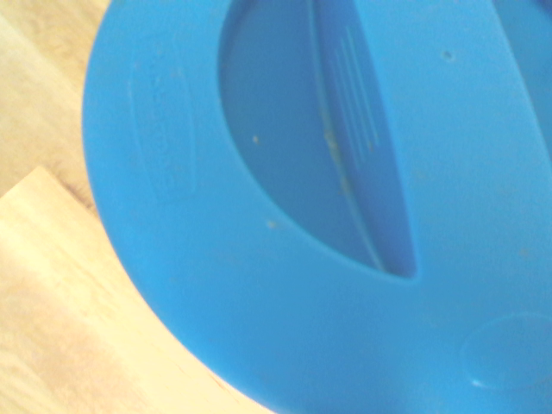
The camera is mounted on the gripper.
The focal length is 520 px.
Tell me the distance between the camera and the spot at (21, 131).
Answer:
Roughly 34.8 cm.
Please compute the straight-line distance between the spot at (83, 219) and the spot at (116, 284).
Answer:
Around 5.0 cm.
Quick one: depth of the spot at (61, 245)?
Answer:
Somewhere near 35.7 cm.
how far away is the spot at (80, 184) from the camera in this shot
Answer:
Its depth is about 35.7 cm.
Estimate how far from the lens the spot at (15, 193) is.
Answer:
It's 34.9 cm away.
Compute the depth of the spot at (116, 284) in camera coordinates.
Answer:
I'd say 36.7 cm.
